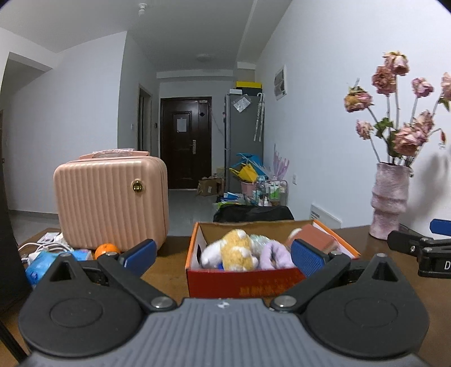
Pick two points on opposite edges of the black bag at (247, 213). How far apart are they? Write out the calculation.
Real size ≈ 47.6 cm
Endpoints: (215, 213), (291, 213)
Size in pixels = 291 - 215 = 76 px
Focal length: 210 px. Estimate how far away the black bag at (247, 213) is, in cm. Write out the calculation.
Distance = focal length × real size / size in pixels = 210 × 47.6 / 76 = 131.5 cm
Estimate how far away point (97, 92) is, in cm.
228.2
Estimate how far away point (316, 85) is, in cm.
136.7
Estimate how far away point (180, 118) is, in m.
4.622
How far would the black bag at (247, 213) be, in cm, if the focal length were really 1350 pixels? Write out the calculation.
Distance = focal length × real size / size in pixels = 1350 × 47.6 / 76 = 845.5 cm
